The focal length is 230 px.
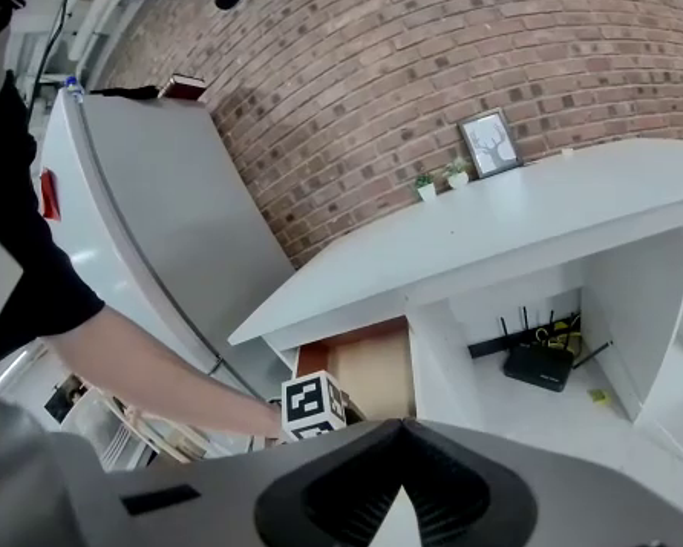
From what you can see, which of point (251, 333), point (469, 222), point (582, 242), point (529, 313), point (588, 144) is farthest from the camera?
point (529, 313)

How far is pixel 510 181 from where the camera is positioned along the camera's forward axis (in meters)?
0.453

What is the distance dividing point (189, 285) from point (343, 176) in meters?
0.600

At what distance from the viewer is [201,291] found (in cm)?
61.4

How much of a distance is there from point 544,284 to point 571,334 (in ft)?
1.034

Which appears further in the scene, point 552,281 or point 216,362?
point 552,281

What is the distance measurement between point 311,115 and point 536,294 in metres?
1.061

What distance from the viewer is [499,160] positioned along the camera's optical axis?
0.593 m

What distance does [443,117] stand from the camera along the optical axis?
0.644m

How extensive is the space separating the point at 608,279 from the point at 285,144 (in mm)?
1188

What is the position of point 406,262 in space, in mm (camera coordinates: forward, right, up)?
(306, 86, 16)

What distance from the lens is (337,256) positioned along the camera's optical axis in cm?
59.2

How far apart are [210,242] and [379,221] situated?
535 millimetres

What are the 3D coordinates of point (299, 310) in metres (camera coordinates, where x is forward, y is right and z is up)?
(0.368, -0.067, -0.056)

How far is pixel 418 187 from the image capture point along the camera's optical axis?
2.302 ft

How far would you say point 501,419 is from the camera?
0.607 m

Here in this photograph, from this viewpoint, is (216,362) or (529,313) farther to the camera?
(529,313)

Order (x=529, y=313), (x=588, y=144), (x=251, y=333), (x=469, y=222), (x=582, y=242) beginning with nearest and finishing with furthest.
(x=582, y=242), (x=469, y=222), (x=251, y=333), (x=588, y=144), (x=529, y=313)

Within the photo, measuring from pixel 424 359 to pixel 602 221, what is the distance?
327 millimetres

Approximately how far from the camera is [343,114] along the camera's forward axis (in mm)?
747

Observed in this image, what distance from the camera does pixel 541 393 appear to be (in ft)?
1.898

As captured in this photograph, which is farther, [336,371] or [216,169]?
[216,169]

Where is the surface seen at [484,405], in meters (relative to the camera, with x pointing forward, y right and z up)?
(0.699, 0.542, -0.515)
